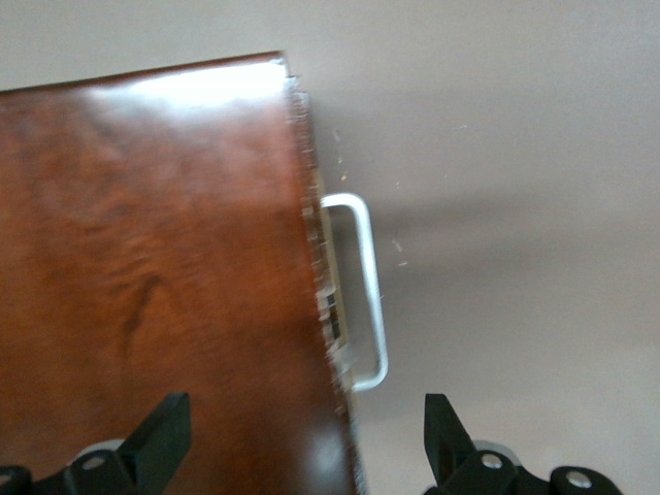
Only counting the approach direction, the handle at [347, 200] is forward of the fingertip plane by 5.7 inches.
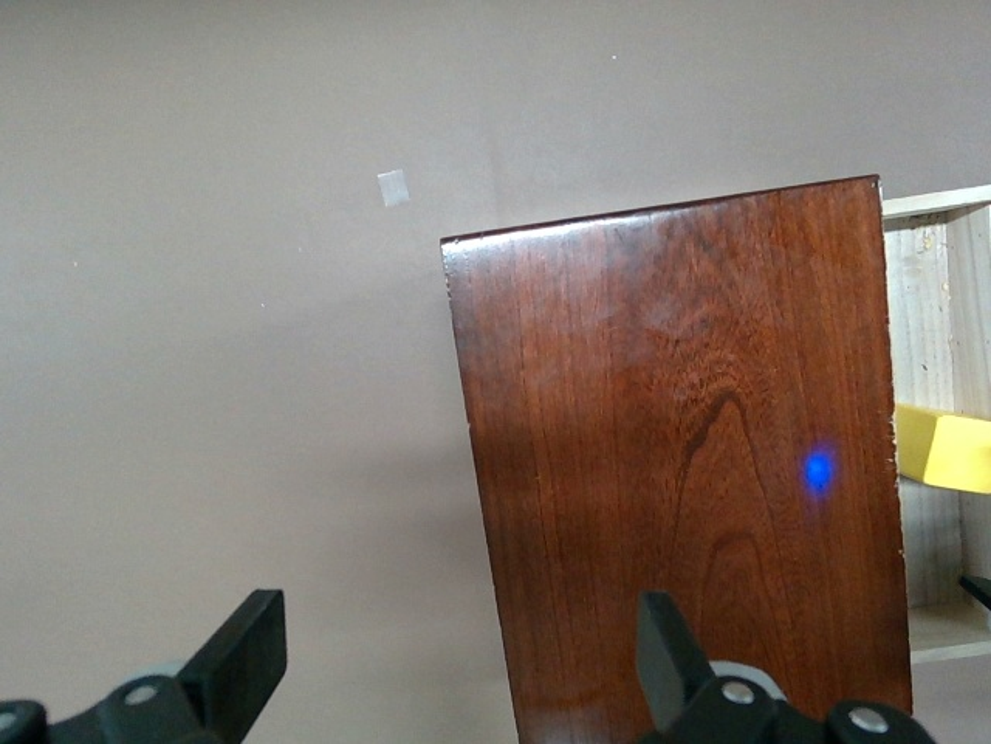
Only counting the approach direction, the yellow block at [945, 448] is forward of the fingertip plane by 9.2 inches.
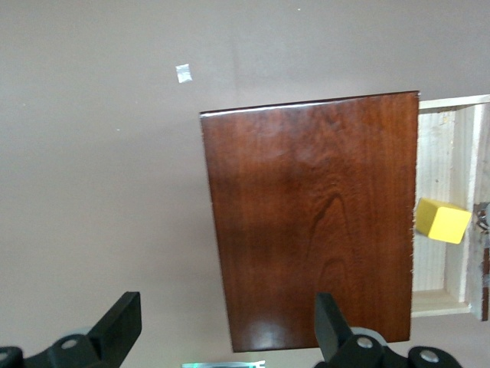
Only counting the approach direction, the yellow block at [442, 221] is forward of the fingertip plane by 9.8 inches.
